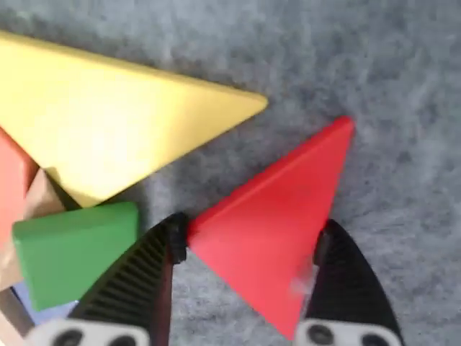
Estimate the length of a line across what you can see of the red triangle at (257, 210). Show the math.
True size ≈ 3.5 cm
Edges: (222, 200), (322, 229)
Apparent size = √((322 - 222)² + (229 - 200)²) = 104 px
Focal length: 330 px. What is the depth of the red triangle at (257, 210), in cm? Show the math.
Depth = focal length × true size / apparent size = 330 × 3.5 / 104 = 11.1 cm
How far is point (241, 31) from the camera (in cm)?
8.9
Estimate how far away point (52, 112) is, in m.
0.092
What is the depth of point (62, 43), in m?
0.092
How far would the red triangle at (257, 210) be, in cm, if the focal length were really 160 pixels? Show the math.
Depth = focal length × true size / apparent size = 160 × 3.5 / 104 = 5.4 cm
